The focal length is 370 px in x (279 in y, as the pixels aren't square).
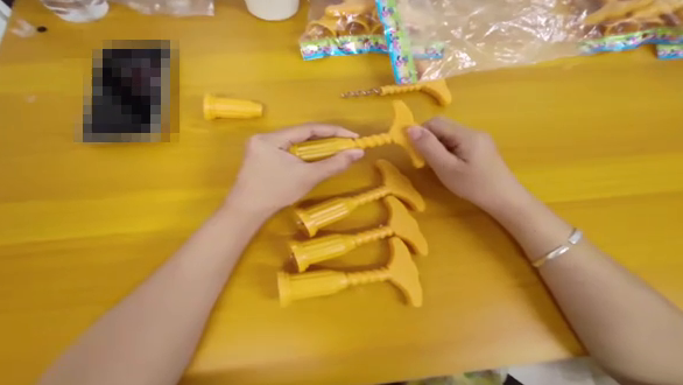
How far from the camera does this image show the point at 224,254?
28.9 cm

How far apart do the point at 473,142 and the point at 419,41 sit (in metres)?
0.21

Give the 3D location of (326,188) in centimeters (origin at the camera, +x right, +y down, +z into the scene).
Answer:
(-1.4, -0.6, 36.6)

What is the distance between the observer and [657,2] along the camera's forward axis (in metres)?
0.40

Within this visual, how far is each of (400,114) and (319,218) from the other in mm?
134

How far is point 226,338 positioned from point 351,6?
0.45 m

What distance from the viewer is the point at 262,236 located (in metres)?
0.34

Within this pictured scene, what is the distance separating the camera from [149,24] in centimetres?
44.1

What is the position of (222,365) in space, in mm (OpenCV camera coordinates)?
(-95, 182, 304)

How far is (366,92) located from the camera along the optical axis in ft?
1.30

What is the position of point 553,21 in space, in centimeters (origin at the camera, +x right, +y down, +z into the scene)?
(23.1, -24.7, 38.5)

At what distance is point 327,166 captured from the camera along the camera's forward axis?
0.30 m

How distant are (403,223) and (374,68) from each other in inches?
9.98

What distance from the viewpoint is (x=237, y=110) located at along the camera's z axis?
36.7 cm

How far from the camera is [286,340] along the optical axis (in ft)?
1.01

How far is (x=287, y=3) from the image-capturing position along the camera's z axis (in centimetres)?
41.8

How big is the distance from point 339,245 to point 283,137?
4.97 inches
